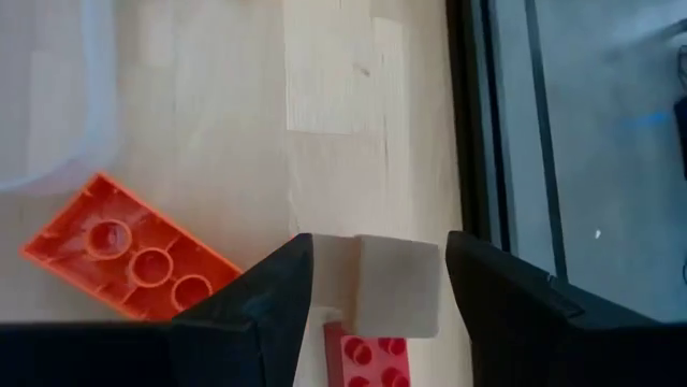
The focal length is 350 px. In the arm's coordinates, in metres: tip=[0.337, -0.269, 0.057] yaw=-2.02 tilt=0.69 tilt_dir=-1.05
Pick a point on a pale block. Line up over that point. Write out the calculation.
Pale block: at (397, 285)
Spot straight below the gripper: (376, 254)
Error right in the image ≈ 0.007 m
Error up in the image ≈ -0.009 m
Image right, in the arm's axes = (cos(yaw), sin(yaw)) = (cos(-2.02), sin(-2.02)) = (-0.434, -0.901)
Image up, in the arm's axes = (-sin(yaw), cos(yaw)) = (0.901, -0.434)
Move = error right × image right + error up × image up = 0.007 × (-0.434, -0.901) + (-0.009) × (0.901, -0.434) = (-0.011, -0.002) m
New position = tip + move = (0.337, -0.269) + (-0.011, -0.002) = (0.326, -0.271) m
Distance to move = √((-0.011)² + (-0.002)²) = 0.011 m
Lined up before moving (within 0.02 m)? 0.011 < 0.02, so yes
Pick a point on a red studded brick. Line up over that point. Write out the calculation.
Red studded brick: at (365, 355)
Spot straight below the gripper: (376, 254)
Error right in the image ≈ 0.017 m, ignoring height (the point only appears left of the landing spot because of the viewpoint)
Error up in the image ≈ -0.040 m
Image right, in the arm's axes = (cos(yaw), sin(yaw)) = (cos(-2.02), sin(-2.02)) = (-0.434, -0.901)
Image up, in the arm's axes = (-sin(yaw), cos(yaw)) = (0.901, -0.434)
Move = error right × image right + error up × image up = 0.017 × (-0.434, -0.901) + (-0.040) × (0.901, -0.434) = (-0.043, 0.002) m
New position = tip + move = (0.337, -0.269) + (-0.043, 0.002) = (0.294, -0.267) m
Distance to move = √((-0.043)² + 0.002²) = 0.043 m
Lined up before moving (within 0.02 m)? 0.043 ≥ 0.02, so no
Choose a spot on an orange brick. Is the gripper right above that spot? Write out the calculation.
Orange brick: at (128, 253)
Spot straight below the gripper: (376, 254)
Error right in the image ≈ -0.070 m
Error up in the image ≈ 0.001 m
Image right, in the arm's axes = (cos(yaw), sin(yaw)) = (cos(-2.02), sin(-2.02)) = (-0.434, -0.901)
Image up, in the arm's axes = (-sin(yaw), cos(yaw)) = (0.901, -0.434)
Move = error right × image right + error up × image up = -0.070 × (-0.434, -0.901) + 0.001 × (0.901, -0.434) = (0.031, 0.063) m
New position = tip + move = (0.337, -0.269) + (0.031, 0.063) = (0.368, -0.206) m
Distance to move = √(0.031² + 0.063²) = 0.070 m
Lined up (within 0.02 m)? 0.070 ≥ 0.02, so no
